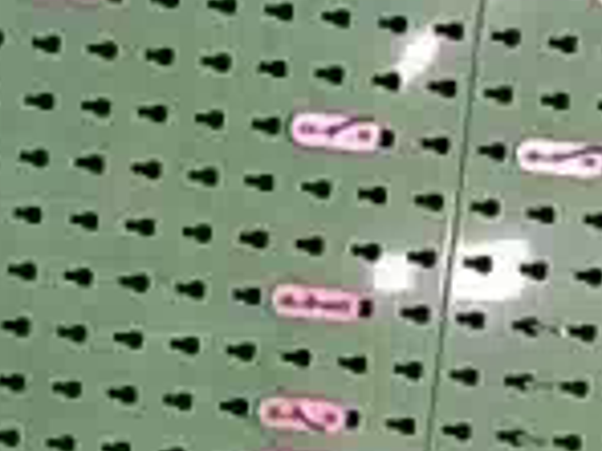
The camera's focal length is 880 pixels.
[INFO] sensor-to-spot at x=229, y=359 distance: 76 centimeters.
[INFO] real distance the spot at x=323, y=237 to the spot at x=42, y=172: 25 centimeters.
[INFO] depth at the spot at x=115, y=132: 76 centimeters.
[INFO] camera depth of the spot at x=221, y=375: 76 centimeters.
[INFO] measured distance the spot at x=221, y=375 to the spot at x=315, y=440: 10 centimeters.
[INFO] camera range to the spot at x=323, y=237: 78 centimeters.
